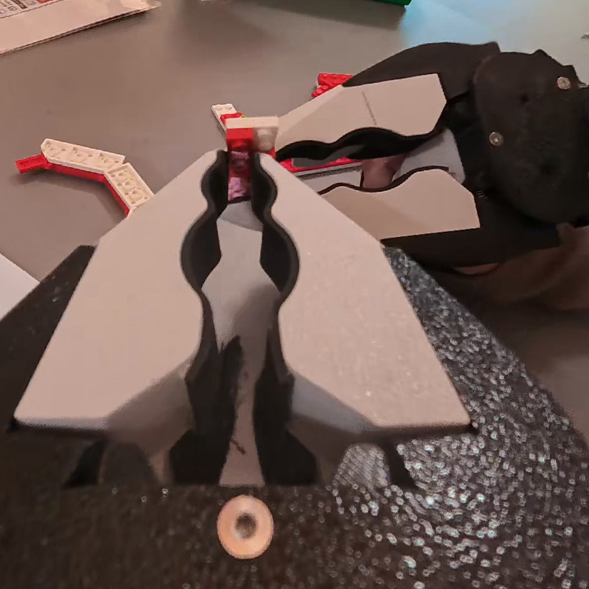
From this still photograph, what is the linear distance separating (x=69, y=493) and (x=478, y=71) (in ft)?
0.65

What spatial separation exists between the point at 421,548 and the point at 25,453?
0.05m

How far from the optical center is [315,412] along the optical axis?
7.4cm

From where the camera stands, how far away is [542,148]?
0.619ft

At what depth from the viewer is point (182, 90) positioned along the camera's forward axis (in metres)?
0.32

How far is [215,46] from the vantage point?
365mm

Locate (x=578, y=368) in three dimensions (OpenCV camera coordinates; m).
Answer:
(0.147, 0.033, 0.280)

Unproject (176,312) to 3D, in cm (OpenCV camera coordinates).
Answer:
(-2.1, 0.2, 8.0)

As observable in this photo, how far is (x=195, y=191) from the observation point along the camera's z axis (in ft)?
0.35

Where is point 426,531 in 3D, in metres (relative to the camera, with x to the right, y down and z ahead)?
(0.013, 0.024, 0.058)

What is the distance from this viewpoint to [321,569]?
0.05 m

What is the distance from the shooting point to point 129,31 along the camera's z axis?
0.34m

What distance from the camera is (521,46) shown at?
53.2cm

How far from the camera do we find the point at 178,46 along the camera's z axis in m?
0.35
